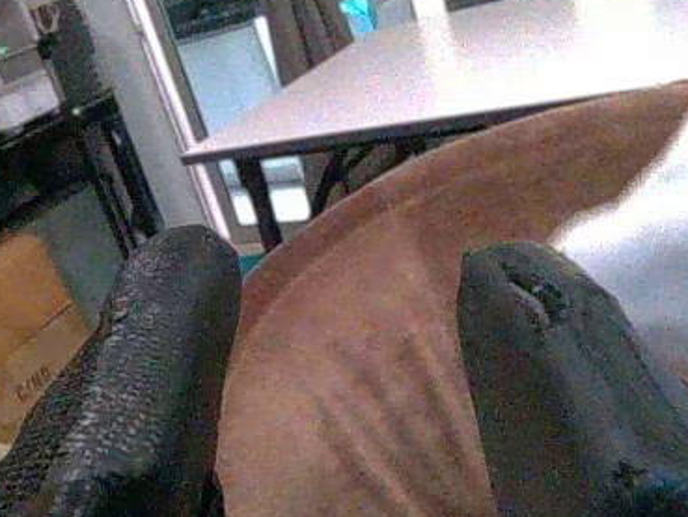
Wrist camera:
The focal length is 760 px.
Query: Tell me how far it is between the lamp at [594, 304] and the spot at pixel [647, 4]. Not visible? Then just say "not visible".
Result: not visible
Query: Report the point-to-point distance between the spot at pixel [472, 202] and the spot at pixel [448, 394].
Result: Best guess: 176 millimetres.
